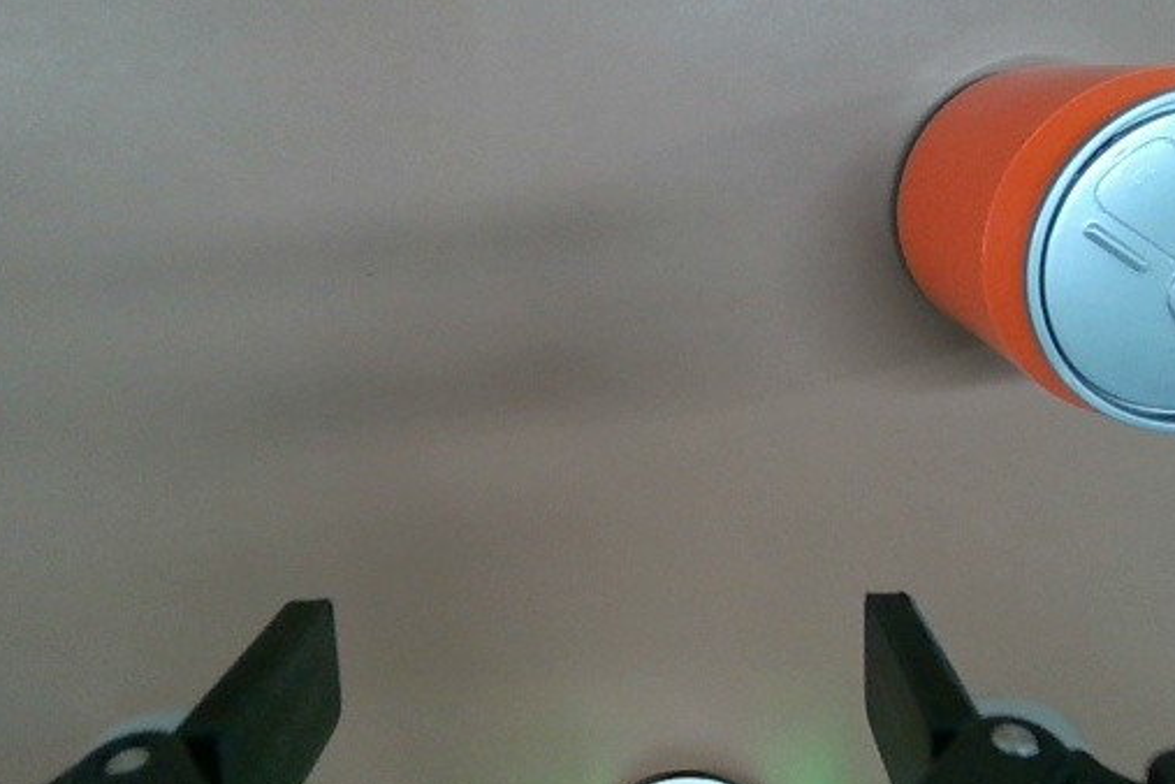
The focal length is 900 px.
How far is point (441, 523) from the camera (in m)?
0.661
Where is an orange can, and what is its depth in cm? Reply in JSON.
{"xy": [1152, 233], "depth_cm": 40.0}
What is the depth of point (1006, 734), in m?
0.104
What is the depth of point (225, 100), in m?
0.589
